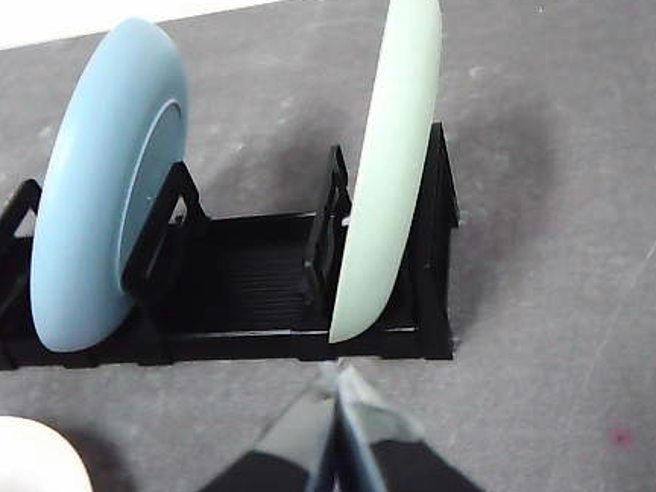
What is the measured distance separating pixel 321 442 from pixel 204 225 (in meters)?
0.405

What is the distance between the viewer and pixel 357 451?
9.9 centimetres

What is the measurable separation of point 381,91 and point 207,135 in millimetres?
373

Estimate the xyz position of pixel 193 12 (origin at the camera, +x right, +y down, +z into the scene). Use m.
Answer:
(-0.157, -0.273, 0.810)

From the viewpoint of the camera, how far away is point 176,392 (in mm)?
422

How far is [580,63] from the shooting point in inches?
21.49

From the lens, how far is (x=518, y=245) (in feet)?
1.414

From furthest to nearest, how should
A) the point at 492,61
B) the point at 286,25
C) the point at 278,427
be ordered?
the point at 286,25, the point at 492,61, the point at 278,427

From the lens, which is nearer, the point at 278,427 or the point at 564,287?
the point at 278,427

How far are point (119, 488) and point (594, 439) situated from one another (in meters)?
0.256

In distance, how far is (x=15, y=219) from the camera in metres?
0.474

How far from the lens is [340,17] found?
0.709m

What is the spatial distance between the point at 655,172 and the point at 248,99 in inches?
14.26

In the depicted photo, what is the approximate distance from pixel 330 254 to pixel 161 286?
11.7 centimetres

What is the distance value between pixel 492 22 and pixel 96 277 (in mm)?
439

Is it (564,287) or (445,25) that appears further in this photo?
(445,25)

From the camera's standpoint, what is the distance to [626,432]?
12.98 inches

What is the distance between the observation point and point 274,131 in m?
0.598

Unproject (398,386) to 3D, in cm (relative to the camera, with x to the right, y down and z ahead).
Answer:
(4.0, 7.9, 38.3)

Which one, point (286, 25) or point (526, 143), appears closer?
point (526, 143)

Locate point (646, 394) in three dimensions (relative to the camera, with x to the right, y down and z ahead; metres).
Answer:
(0.159, 0.074, 0.341)

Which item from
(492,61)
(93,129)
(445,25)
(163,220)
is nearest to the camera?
(93,129)

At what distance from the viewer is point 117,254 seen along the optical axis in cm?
37.0
